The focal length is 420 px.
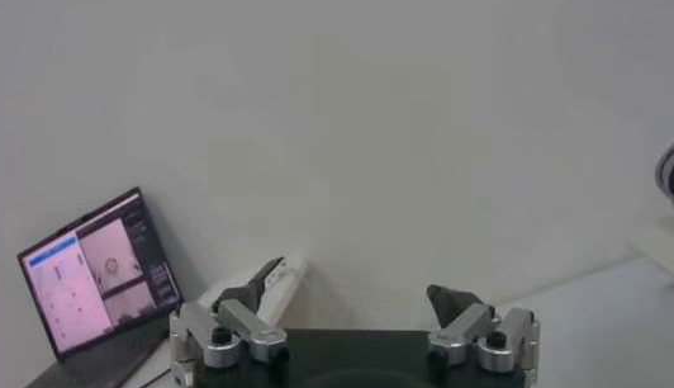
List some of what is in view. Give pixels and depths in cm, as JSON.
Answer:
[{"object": "open laptop", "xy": [95, 285], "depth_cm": 85.0}]

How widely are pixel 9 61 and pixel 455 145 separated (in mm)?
884

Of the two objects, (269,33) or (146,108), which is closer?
(269,33)

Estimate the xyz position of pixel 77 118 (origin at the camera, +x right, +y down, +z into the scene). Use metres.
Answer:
(-0.514, -0.149, 0.813)

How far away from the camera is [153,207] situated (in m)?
0.813

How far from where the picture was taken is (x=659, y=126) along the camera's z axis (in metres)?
0.584

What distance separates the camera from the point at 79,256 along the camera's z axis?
856 millimetres

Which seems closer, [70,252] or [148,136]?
[148,136]

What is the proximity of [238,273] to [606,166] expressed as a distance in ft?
2.085

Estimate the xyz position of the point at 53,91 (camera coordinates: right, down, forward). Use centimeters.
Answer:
(-56.4, -20.3, 81.4)

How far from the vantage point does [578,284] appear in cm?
63.4

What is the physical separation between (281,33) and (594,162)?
52.0 centimetres

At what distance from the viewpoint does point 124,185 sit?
0.820 m

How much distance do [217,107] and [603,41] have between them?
605 millimetres

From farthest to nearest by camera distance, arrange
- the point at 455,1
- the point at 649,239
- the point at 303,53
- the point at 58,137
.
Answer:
the point at 58,137 → the point at 303,53 → the point at 455,1 → the point at 649,239

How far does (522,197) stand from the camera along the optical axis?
64.6 centimetres

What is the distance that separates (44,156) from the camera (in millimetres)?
852

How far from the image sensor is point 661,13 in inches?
21.87
